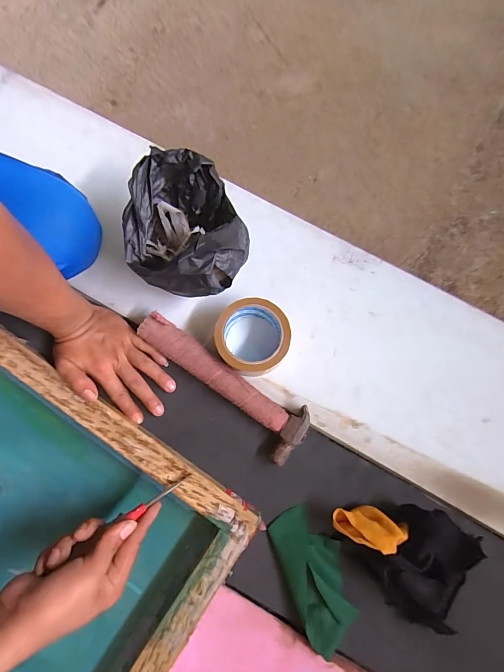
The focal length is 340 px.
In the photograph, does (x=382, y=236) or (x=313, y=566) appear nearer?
(x=313, y=566)

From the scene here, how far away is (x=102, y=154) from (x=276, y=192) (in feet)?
0.97

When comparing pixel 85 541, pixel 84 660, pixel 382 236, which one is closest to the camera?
pixel 85 541

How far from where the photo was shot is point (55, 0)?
2.142 feet

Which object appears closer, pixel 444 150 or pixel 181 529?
pixel 181 529

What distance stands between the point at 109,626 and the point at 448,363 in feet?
1.80

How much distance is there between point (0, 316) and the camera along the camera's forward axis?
48.4cm

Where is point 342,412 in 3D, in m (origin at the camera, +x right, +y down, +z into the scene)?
(0.125, 0.106, 0.470)

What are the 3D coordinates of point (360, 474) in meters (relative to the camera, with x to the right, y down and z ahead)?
(0.141, 0.181, 0.444)

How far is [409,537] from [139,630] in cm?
33.9

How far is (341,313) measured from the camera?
50.4 centimetres

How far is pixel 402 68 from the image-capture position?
62.6cm

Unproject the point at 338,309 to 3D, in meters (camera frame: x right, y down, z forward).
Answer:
(0.128, -0.039, 0.506)

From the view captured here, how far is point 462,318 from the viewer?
49.6cm

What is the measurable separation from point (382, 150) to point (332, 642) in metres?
0.72

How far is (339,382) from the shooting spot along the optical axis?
48.1cm

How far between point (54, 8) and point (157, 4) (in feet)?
0.63

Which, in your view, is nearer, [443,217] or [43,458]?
[43,458]

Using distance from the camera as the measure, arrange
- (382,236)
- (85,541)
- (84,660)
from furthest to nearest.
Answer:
(382,236)
(84,660)
(85,541)

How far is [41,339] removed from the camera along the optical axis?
0.49 meters

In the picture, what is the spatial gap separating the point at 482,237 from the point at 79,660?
0.80 meters

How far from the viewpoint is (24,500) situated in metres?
0.43

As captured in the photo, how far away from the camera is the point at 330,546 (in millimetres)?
422
